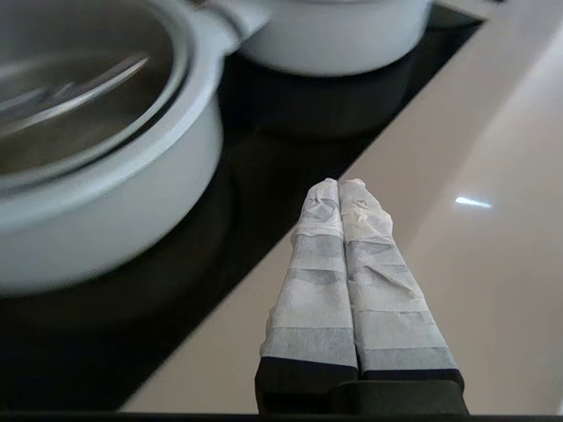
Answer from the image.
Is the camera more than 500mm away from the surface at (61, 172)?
No
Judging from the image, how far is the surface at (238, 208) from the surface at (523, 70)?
Roughly 498mm
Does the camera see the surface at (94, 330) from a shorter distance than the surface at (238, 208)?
Yes
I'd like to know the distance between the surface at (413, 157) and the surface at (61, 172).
Roughly 367mm
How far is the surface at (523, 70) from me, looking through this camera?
Roughly 566mm
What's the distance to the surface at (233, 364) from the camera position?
Roughly 312mm
